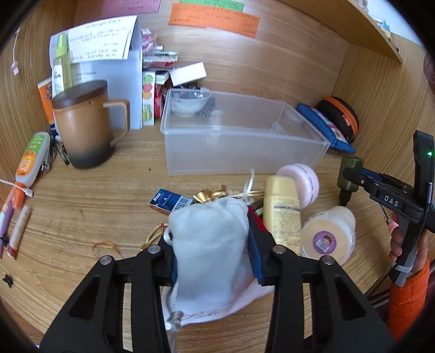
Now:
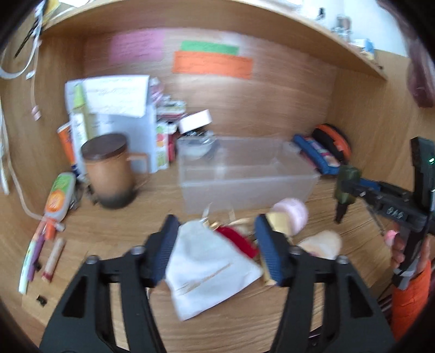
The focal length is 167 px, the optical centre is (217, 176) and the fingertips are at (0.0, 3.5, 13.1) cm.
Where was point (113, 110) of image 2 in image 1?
[95, 56]
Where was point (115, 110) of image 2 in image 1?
[97, 55]
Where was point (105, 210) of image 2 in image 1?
[75, 170]
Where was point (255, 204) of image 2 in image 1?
[254, 168]
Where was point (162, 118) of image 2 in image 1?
[151, 67]
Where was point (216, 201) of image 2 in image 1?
[207, 159]
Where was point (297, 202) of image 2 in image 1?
[307, 169]
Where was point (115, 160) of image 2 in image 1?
[89, 106]
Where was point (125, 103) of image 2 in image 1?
[109, 45]
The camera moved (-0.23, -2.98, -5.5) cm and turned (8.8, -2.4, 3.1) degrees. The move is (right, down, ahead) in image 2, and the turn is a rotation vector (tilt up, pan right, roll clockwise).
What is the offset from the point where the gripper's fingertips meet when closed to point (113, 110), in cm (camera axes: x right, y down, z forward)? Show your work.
Same point in image 1: (95, 56)
Lens distortion: too large to triangulate
Depth ~ 24.2 cm
Right of the camera ~ -18.8 cm
Down from the camera ~ -11.9 cm
Offset = (right, down, depth) - fingertips = (-18.8, -11.9, 24.2) - (0.0, 3.5, 13.1) = (-18.8, -15.4, 11.1) cm
Between the fingers? no
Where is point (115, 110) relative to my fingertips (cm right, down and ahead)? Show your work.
Same point in image 1: (97, 55)
Lens distortion: too large to triangulate
Depth ~ 24.1 cm
Right of the camera ~ -18.3 cm
Down from the camera ~ -11.8 cm
Offset = (right, down, depth) - fingertips = (-18.3, -11.8, 24.1) - (0.0, 3.5, 13.1) = (-18.3, -15.3, 11.0) cm
Between the fingers? no
